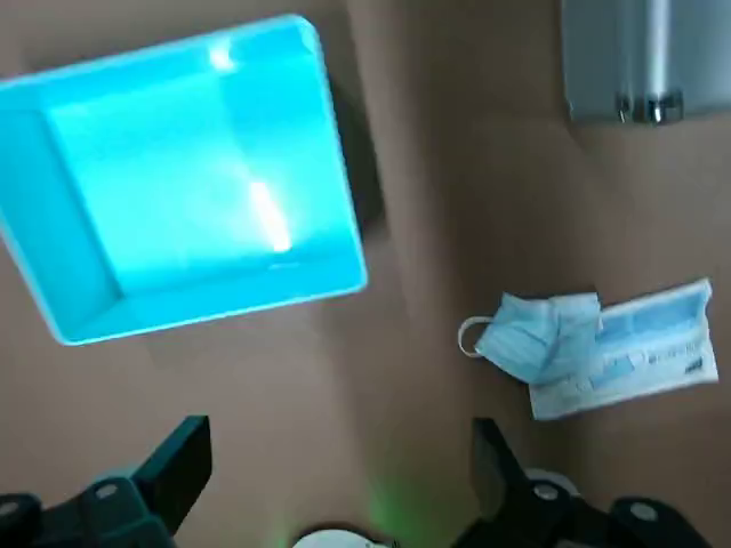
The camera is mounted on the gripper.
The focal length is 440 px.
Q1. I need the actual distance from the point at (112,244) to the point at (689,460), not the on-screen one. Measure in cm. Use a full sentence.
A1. The actual distance between the point at (112,244) and the point at (689,460) is close to 83.4 centimeters.

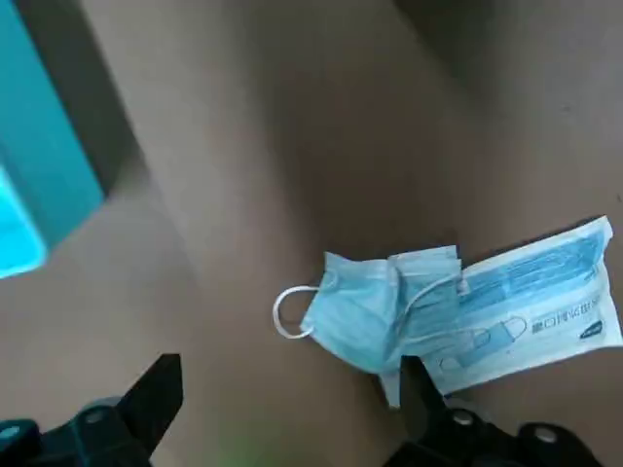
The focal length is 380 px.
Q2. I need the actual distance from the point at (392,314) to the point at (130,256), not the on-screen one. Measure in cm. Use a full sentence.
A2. The actual distance between the point at (392,314) and the point at (130,256) is close to 22.8 centimeters.

